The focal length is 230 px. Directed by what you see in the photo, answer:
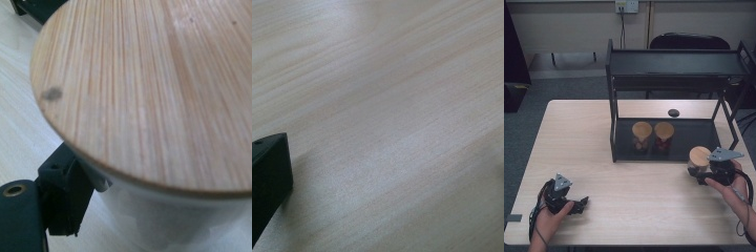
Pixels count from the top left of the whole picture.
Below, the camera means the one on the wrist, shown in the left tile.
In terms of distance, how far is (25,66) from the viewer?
0.230 meters

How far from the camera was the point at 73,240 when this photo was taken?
0.455 feet

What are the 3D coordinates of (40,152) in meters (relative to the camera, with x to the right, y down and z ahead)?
(-0.061, 0.019, 0.173)

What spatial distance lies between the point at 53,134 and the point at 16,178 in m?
0.039

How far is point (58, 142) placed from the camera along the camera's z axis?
0.178 m

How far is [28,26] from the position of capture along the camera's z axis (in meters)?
0.270

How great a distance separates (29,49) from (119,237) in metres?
0.202

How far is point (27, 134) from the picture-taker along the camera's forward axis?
0.183 metres

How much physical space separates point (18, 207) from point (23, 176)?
0.111 meters

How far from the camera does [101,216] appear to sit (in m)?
0.145

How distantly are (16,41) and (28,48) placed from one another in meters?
0.021

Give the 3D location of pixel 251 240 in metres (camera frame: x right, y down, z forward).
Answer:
(0.078, 0.071, 0.133)

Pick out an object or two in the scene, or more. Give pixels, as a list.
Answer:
- lid [204,89]

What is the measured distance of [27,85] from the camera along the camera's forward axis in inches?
8.44

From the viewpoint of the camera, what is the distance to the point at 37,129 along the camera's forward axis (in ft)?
0.608
